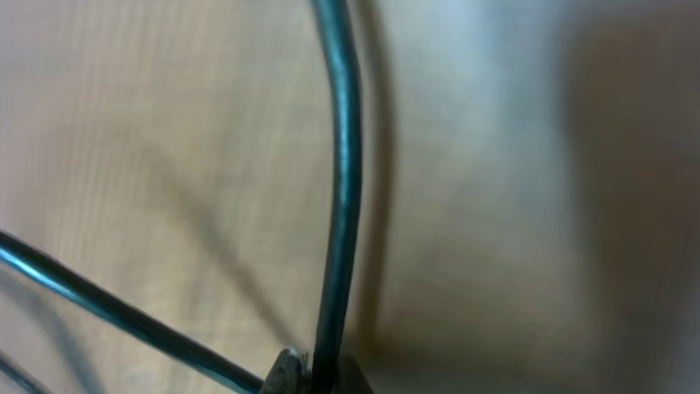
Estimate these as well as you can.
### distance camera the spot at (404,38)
Around 3.1 in.

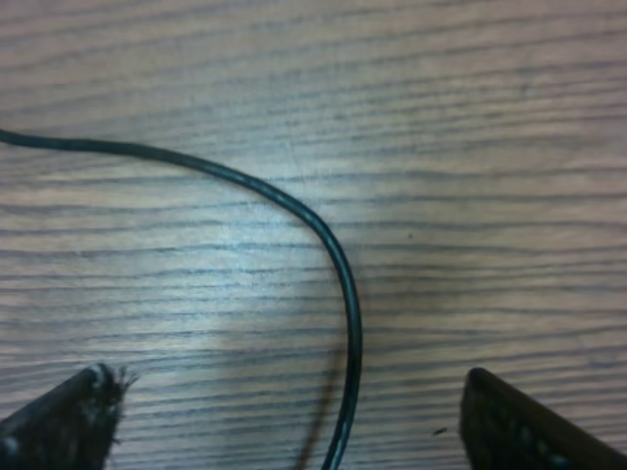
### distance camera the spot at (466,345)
Around 6.5 in.

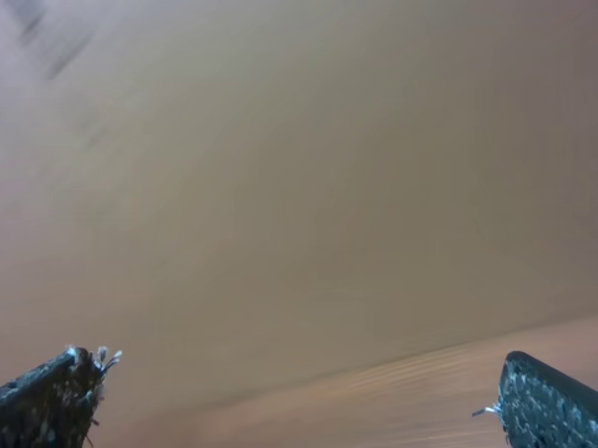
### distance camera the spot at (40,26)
Around 20.9 in.

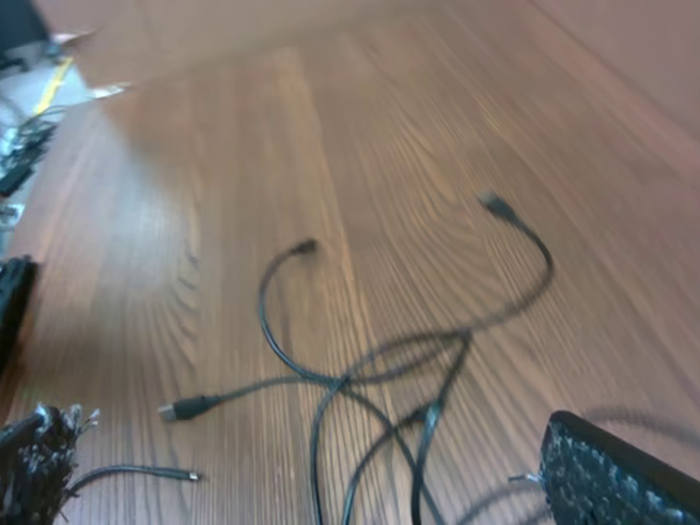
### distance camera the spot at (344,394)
Around 15.1 in.

